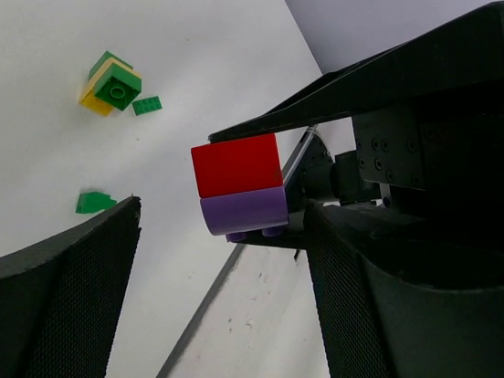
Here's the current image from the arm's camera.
> At a constant speed, which of the red lego @ (242, 165) or the small green brick @ (149, 104) would the camera reach sooner if heading straight for it?
the red lego
> Which edge of the image, left or right, should be trimmed inward to remove the small green brick @ (149, 104) while keeping the red lego @ (242, 165)?
left
> If a robot that mixes up left and right were told to grab the one on the right in this view, which of the small green brick @ (149, 104) or the red lego @ (242, 165) would it grab?
the small green brick
> If the picture were mirrored top-to-bottom, would the small green brick @ (149, 104) then sit nearer the top edge than the red lego @ (242, 165)?
no
